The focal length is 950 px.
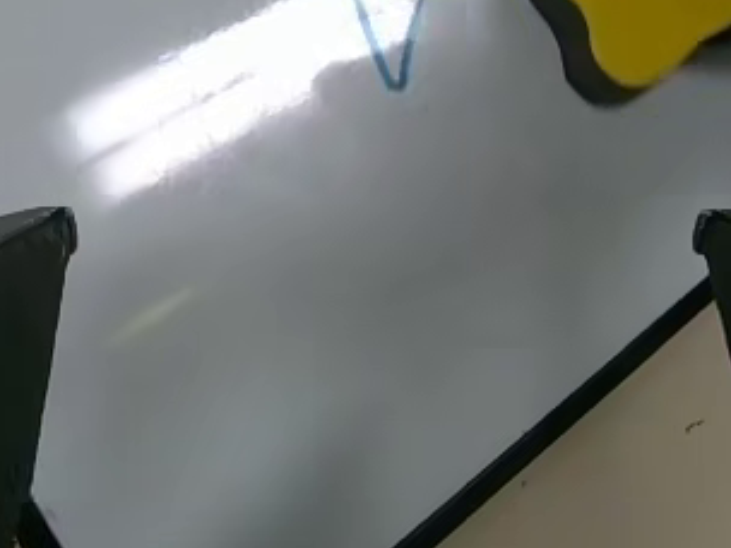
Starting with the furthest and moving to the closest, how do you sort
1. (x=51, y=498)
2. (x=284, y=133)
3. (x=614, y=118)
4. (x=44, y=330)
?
1. (x=614, y=118)
2. (x=284, y=133)
3. (x=51, y=498)
4. (x=44, y=330)

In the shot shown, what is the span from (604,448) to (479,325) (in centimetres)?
3.3

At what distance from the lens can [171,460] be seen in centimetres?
15.4

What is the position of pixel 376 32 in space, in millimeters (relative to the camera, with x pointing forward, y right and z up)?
(178, 2, 46)

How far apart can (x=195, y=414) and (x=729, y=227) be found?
0.089 metres

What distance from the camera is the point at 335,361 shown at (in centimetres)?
16.7

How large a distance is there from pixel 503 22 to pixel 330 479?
95mm

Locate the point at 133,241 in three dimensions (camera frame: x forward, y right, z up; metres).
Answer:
(0.155, -0.038, 0.005)

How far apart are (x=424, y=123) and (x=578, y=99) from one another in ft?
0.118

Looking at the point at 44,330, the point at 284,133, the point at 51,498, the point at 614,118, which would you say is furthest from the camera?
the point at 614,118

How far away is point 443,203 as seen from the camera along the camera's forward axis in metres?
0.179

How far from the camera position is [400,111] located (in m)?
0.178

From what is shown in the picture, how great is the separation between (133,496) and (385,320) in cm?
5.2

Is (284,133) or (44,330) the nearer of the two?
(44,330)

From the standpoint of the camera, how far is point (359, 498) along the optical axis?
16.6 cm

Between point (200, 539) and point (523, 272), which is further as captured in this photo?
point (523, 272)

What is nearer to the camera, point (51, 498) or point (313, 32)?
point (51, 498)

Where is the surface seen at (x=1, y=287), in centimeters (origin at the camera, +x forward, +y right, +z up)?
(8.2, -3.2, -0.1)

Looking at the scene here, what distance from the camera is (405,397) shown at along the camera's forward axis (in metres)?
0.171

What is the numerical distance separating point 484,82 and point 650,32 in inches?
1.27

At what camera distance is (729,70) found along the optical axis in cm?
21.1

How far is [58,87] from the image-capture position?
0.501ft

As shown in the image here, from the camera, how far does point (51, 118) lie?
0.152 meters
